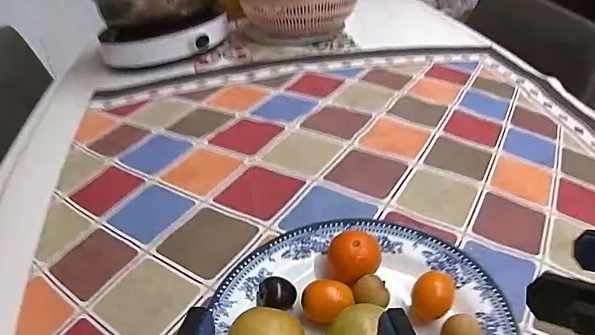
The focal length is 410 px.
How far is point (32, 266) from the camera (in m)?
0.328
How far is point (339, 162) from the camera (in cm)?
42.1
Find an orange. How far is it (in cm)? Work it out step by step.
Location: (354, 255)
Endpoints: (330, 266), (378, 243)
Size in the image = sqrt((378 - 330)^2 + (266 - 243)^2) = 53 px
Actual size ≈ 3.8 cm
Depth = focal length * actual size / size in the image = 410 * 3.8 / 53 = 29.4 cm
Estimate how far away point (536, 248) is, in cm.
31.9
